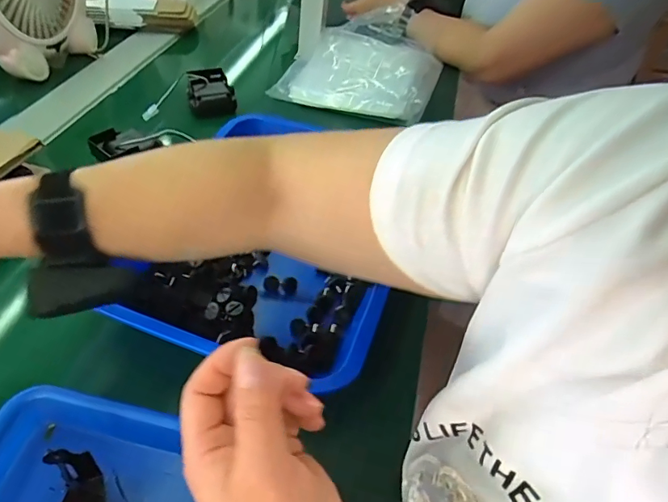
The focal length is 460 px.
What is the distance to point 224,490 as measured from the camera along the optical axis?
19.1 cm

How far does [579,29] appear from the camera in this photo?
82.2 centimetres

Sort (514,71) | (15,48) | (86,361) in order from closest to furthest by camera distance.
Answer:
1. (86,361)
2. (15,48)
3. (514,71)

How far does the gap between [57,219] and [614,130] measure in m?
0.291

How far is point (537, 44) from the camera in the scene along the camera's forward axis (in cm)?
83.3

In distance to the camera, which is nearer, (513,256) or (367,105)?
(513,256)

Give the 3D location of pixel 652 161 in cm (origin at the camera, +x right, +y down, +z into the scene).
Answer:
(11.2, -3.1, 18.9)

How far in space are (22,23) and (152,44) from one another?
24.5cm

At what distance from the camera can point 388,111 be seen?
2.345 feet

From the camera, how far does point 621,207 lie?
18.8 centimetres

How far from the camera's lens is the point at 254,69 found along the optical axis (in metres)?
1.706

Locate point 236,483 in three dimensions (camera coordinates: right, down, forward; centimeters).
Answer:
(-4.3, 10.0, 18.7)

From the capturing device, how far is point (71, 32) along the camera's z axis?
31.29 inches

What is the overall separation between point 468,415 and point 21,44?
827 mm

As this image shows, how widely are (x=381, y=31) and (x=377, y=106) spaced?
0.685 ft

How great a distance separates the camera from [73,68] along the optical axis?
827 mm

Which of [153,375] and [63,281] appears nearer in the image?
[63,281]

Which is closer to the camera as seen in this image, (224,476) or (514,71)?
(224,476)

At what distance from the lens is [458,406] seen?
273mm

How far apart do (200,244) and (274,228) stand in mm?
57

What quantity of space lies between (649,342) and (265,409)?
5.97 inches

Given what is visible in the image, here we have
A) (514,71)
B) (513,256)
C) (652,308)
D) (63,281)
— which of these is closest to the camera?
(652,308)

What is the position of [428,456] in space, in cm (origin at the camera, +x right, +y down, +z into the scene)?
(5.7, 13.0, 29.4)
